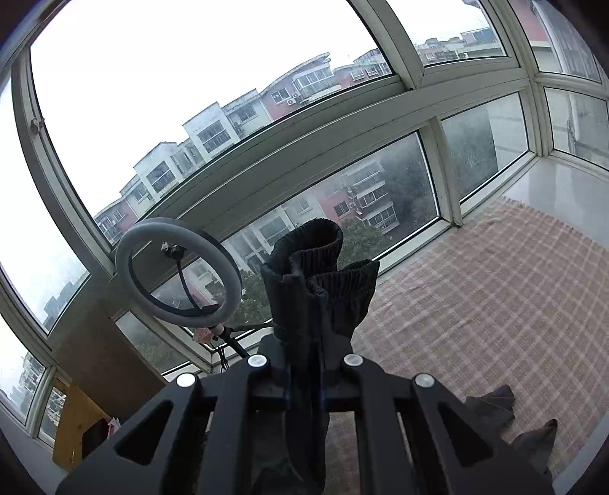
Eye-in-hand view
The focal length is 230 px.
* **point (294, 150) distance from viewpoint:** 38.9cm
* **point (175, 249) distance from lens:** 39.4cm
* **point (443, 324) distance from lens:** 41.4cm
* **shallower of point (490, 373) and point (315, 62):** point (490, 373)
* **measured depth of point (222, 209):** 40.8cm
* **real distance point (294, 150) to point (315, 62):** 23.6cm
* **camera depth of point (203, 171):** 41.1cm
